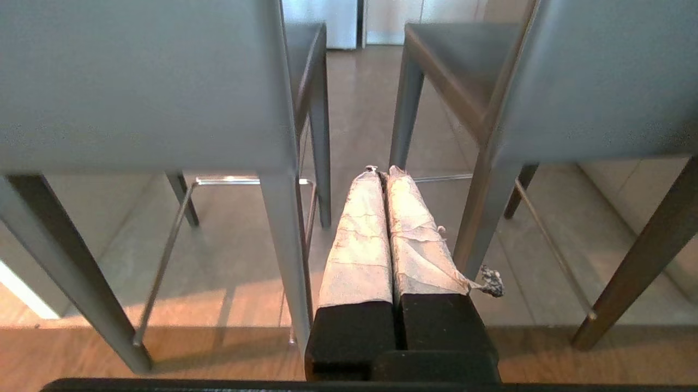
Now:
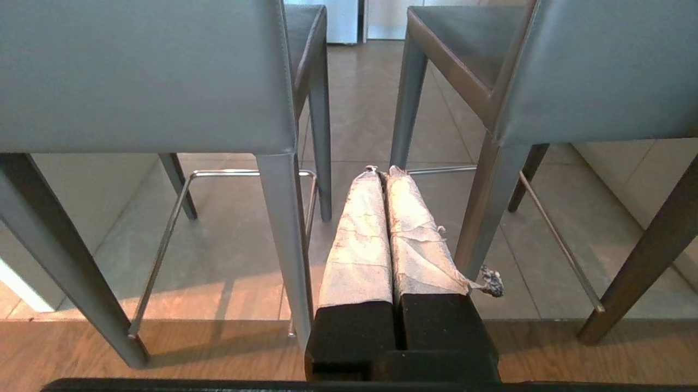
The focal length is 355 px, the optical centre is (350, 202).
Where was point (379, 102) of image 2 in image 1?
[378, 108]
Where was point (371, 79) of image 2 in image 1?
[370, 85]
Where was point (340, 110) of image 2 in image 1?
[339, 117]
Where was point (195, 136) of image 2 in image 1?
[201, 157]
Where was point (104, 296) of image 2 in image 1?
[110, 306]
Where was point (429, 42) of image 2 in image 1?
[425, 60]
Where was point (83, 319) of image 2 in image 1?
[87, 326]
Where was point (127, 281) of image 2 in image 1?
[131, 288]
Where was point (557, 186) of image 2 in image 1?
[553, 193]
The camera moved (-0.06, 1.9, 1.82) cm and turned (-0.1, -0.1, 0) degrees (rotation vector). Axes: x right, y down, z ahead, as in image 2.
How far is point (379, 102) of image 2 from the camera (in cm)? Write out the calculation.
Match in image 1: (378, 108)
Lens distortion: small
With the camera's turn undone = (378, 108) rotated by (0.1, 0.1, 0) degrees = (379, 107)
Shift in y = 107 - 102 = 5 px, too small to triangulate
Estimated depth ≈ 149.5 cm
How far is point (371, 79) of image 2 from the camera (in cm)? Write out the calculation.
Match in image 1: (370, 85)
Lens distortion: small
With the camera's turn undone = (370, 85) rotated by (0.1, 0.1, 0) degrees = (371, 84)
Shift in y = 84 - 79 = 5 px, too small to triangulate
Estimated depth ≈ 165.4 cm
